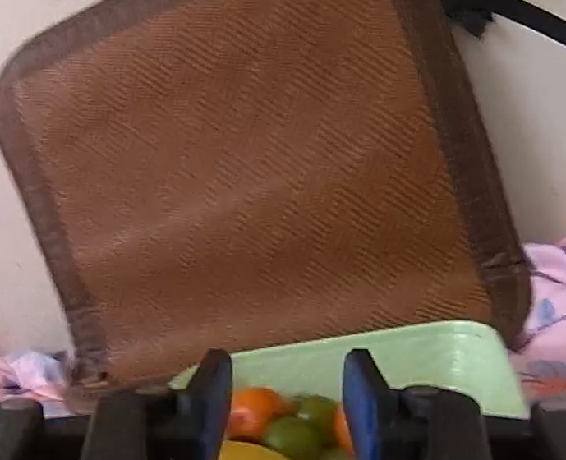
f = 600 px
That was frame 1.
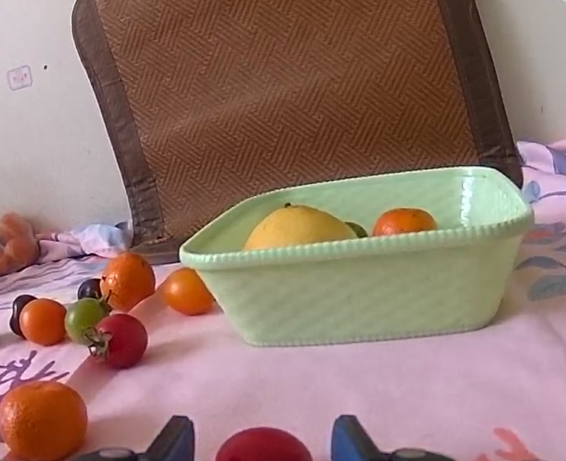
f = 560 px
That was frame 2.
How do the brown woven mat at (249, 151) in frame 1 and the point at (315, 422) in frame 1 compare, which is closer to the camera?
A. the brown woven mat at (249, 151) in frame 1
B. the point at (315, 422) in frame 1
B.
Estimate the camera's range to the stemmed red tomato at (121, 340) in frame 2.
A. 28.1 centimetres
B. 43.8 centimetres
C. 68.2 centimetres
A.
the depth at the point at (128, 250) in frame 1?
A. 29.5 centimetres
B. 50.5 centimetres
B.
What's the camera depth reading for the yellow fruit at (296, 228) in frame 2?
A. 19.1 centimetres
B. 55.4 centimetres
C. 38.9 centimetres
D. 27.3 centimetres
D.
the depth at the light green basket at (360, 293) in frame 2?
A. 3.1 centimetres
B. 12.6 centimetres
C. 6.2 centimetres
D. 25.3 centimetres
D.
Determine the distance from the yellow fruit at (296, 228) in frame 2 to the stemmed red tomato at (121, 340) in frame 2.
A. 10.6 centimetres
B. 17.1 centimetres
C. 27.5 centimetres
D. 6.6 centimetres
A.
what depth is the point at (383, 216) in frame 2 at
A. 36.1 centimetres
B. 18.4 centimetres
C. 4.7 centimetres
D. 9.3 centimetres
A.
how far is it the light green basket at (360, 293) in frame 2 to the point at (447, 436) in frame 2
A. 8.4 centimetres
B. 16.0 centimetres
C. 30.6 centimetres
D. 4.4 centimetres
A.
